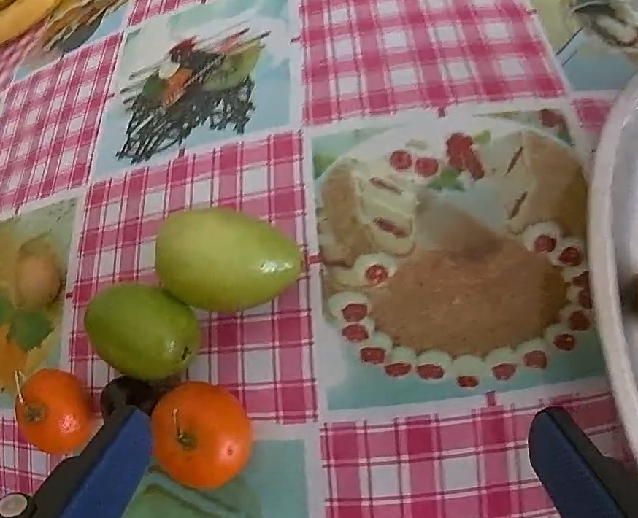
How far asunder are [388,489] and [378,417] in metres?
0.026

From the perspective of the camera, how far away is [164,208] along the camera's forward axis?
0.200 meters

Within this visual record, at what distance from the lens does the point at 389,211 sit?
17.3 cm

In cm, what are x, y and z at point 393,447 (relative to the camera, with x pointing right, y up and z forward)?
(2.6, -6.5, 14.3)

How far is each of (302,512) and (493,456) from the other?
0.232 feet

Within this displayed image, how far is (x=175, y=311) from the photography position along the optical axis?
0.152 meters

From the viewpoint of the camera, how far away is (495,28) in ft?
0.631

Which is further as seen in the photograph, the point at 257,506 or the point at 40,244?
the point at 40,244

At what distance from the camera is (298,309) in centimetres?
16.9

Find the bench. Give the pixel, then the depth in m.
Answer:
[413, 0], 0.209 m

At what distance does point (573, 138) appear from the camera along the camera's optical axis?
16.4 cm

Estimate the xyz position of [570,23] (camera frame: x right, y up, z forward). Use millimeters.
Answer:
(129, 126, 184)

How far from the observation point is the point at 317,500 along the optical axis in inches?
5.61

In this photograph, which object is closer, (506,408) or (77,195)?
(506,408)

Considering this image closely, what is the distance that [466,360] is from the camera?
0.484 feet

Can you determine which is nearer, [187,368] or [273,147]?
[187,368]

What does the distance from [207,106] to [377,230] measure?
4.48 inches

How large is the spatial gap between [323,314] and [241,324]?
33mm
